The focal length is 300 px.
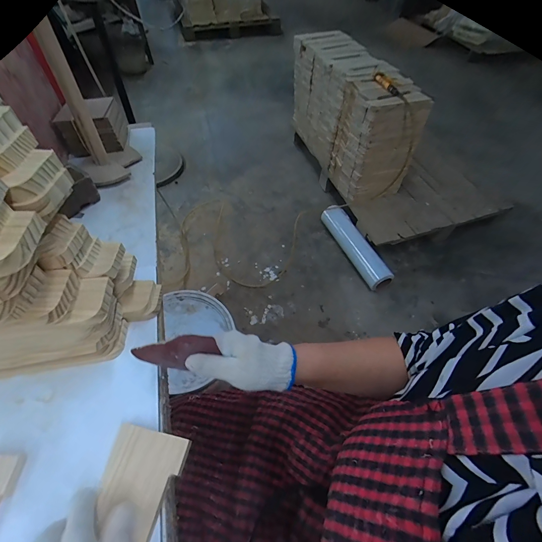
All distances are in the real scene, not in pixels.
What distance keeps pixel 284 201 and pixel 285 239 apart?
0.261 metres

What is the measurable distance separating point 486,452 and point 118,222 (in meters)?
0.595

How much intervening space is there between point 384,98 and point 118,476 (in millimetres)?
1302

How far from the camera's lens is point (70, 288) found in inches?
11.36

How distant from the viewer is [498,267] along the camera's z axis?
135.9 centimetres

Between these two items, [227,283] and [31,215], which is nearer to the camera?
[31,215]

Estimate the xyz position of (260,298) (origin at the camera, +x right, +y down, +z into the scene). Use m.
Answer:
(-0.045, 0.116, 1.232)

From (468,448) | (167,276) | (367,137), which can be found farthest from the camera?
(167,276)

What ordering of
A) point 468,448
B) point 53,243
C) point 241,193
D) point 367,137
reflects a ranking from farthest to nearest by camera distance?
point 241,193 → point 367,137 → point 53,243 → point 468,448

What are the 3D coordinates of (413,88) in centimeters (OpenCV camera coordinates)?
(51.0, -65.3, 106.7)

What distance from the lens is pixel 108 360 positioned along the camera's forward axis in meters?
0.388

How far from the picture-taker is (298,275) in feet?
4.194

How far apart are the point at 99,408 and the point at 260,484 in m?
0.230

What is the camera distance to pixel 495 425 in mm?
191

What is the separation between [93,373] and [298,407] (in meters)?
0.287

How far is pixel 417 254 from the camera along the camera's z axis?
1.383 meters

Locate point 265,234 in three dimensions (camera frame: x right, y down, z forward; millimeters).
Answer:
(-26, -177, 1444)

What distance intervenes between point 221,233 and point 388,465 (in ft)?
4.164

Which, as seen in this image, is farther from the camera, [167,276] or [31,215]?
[167,276]

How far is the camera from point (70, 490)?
0.306 m

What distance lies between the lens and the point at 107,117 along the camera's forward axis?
2.072ft

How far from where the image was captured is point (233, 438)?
1.575ft

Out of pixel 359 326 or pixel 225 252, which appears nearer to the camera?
pixel 359 326
